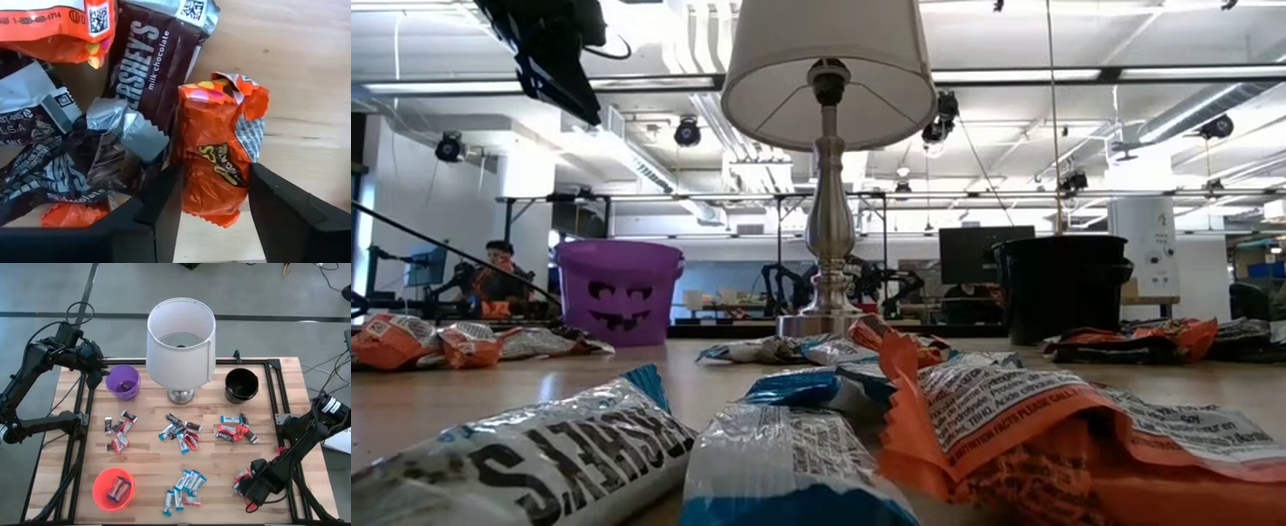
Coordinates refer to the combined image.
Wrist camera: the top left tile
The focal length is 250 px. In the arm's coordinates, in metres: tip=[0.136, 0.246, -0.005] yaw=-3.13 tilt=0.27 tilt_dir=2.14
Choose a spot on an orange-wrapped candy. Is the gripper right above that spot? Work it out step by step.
Orange-wrapped candy: at (217, 164)
Spot straight below the gripper: (221, 177)
Offset right in the picture ≈ -0.004 m
Offset up in the picture ≈ 0.014 m
Picture right, in the arm's axes = (cos(yaw), sin(yaw)) = (cos(-3.13), sin(-3.13)) = (-1.000, -0.012)
Picture up, in the arm's axes = (-sin(yaw), cos(yaw)) = (0.012, -1.000)
Move = offset right × picture right + offset up × picture up = -0.004 × (-1.000, -0.012) + 0.014 × (0.012, -1.000) = (0.004, -0.014) m
Goal = tip + move = (0.136, 0.246) + (0.004, -0.014) = (0.140, 0.232) m
Distance to move = √(0.004² + (-0.014)²) = 0.015 m
Lined up (within 0.02 m)? 0.015 < 0.02, so yes
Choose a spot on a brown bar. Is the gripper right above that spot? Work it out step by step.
Brown bar: at (153, 52)
Spot straight below the gripper: (221, 177)
Offset right in the picture ≈ -0.024 m
Offset up in the picture ≈ 0.054 m
Picture right, in the arm's axes = (cos(yaw), sin(yaw)) = (cos(-3.13), sin(-3.13)) = (-1.000, -0.012)
Picture up, in the arm's axes = (-sin(yaw), cos(yaw)) = (0.012, -1.000)
Move = offset right × picture right + offset up × picture up = -0.024 × (-1.000, -0.012) + 0.054 × (0.012, -1.000) = (0.025, -0.054) m
Goal = tip + move = (0.136, 0.246) + (0.025, -0.054) = (0.161, 0.192) m
Distance to move = √(0.025² + (-0.054)²) = 0.060 m
Lined up (within 0.02 m)? 0.060 ≥ 0.02, so no
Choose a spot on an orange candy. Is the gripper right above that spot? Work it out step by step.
Orange candy: at (190, 189)
Spot straight below the gripper: (221, 177)
Offset right in the picture ≈ -0.015 m
Offset up in the picture ≈ 0.003 m
Picture right, in the arm's axes = (cos(yaw), sin(yaw)) = (cos(-3.13), sin(-3.13)) = (-1.000, -0.012)
Picture up, in the arm's axes = (-sin(yaw), cos(yaw)) = (0.012, -1.000)
Move = offset right × picture right + offset up × picture up = -0.015 × (-1.000, -0.012) + 0.003 × (0.012, -1.000) = (0.015, -0.003) m
Goal = tip + move = (0.136, 0.246) + (0.015, -0.003) = (0.151, 0.243) m
Distance to move = √(0.015² + (-0.003)²) = 0.015 m
Lined up (within 0.02 m)? 0.015 < 0.02, so yes
